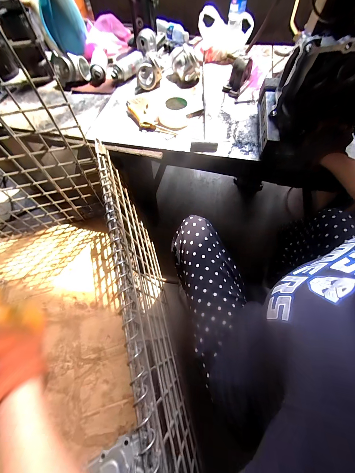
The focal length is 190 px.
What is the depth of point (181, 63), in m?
0.687
